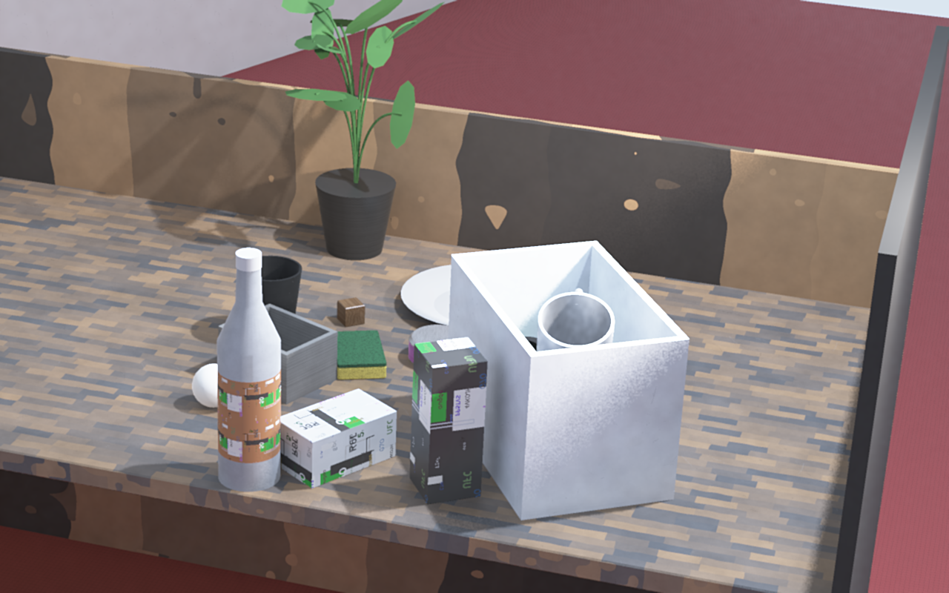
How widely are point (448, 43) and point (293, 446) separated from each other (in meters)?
3.954

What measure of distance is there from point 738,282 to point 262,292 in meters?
0.750

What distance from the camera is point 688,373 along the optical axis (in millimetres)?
2844

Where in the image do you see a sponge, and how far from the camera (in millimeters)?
(360, 355), 2794 millimeters

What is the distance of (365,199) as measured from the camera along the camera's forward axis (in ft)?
10.118

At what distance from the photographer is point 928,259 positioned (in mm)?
4970

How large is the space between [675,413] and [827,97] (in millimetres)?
3725

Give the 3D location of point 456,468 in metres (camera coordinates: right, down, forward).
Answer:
(-0.022, 0.209, 2.483)

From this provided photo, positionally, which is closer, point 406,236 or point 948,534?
point 406,236

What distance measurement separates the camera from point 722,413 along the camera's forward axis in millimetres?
2740

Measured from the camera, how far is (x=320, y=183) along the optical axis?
10.254 feet

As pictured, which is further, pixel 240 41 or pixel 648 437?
pixel 240 41

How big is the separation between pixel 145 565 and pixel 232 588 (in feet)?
0.562

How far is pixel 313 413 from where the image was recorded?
2549mm

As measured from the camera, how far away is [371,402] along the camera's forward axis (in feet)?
8.474

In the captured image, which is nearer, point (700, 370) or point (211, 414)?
point (211, 414)

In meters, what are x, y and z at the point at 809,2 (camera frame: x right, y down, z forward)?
(1.134, -0.993, 6.930)

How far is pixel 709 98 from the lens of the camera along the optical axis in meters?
5.981
